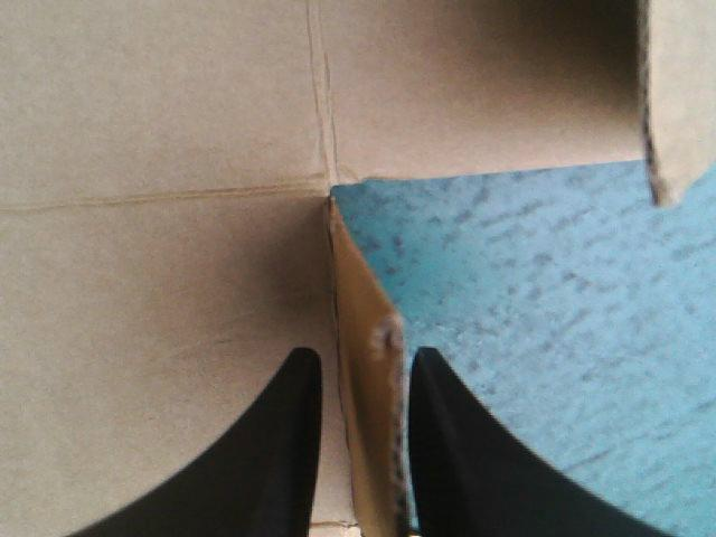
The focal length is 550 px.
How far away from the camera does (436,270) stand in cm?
15.3

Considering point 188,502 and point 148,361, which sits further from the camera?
point 148,361

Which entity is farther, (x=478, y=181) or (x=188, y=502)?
(x=478, y=181)

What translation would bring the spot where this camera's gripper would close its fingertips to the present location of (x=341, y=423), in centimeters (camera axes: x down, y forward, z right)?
(2.0, 3.8, -0.6)

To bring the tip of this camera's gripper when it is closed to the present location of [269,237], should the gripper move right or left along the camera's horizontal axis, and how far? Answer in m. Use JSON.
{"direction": "left", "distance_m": 0.025}

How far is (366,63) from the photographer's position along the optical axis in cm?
14.1

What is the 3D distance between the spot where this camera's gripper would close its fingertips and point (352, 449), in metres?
0.039

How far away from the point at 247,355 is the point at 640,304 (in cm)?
11.2

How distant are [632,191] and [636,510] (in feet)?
0.328

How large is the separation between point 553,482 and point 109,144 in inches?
4.94

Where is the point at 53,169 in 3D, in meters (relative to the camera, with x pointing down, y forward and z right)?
(-0.019, 0.142, -0.077)

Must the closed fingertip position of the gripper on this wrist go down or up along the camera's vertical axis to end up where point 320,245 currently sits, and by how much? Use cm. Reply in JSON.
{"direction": "up", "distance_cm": 3.1}

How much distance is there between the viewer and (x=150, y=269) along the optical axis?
0.149 m

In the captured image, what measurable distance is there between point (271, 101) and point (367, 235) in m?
0.043

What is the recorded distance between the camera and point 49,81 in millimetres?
138

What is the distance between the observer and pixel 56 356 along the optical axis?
6.00 inches

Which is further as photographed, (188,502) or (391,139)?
(391,139)

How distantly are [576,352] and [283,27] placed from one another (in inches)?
4.74

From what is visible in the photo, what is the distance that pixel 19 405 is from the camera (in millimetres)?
154

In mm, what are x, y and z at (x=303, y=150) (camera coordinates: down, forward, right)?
(-24, 145, -14)

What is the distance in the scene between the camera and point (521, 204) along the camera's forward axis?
15.1cm

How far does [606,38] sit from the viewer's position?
5.66 inches

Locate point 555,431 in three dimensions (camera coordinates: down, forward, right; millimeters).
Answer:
(56, 165, 59)

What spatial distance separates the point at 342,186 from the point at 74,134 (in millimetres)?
69

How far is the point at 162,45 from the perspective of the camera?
0.451 ft
